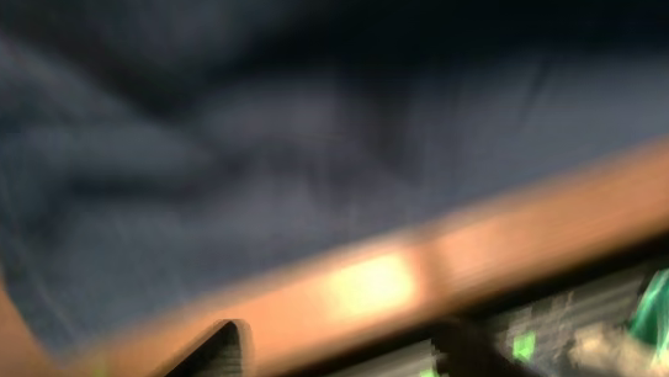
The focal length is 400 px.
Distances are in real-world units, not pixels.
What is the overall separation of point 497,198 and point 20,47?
0.19 meters

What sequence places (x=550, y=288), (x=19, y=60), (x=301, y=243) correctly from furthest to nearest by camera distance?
(x=550, y=288)
(x=301, y=243)
(x=19, y=60)

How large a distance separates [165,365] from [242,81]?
0.562 feet

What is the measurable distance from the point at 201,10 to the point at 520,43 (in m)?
0.11

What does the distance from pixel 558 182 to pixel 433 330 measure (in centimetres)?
11.3

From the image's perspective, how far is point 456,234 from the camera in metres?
0.20

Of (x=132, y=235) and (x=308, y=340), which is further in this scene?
(x=308, y=340)

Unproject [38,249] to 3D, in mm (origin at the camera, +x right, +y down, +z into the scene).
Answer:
(-115, 24, 157)

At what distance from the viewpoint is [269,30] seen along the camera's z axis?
0.12 m

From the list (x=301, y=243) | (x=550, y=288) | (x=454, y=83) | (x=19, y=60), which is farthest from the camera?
(x=550, y=288)

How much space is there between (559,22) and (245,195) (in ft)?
0.43

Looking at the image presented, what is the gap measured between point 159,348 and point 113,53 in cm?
15.5

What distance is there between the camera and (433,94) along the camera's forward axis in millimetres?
147

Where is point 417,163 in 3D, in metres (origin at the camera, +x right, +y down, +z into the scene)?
(0.034, -0.010, 0.165)

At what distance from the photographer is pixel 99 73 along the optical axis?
0.400ft

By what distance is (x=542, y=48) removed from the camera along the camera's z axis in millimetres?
143

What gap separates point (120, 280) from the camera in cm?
17.5

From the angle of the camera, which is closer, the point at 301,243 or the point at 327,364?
the point at 301,243

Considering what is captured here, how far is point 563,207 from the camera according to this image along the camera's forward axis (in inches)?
7.85

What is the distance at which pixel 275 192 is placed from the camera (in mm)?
161

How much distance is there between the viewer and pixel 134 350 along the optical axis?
0.21 meters

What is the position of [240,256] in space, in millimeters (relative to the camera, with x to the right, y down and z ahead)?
(-42, 31, 180)

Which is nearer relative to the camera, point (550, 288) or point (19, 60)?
point (19, 60)
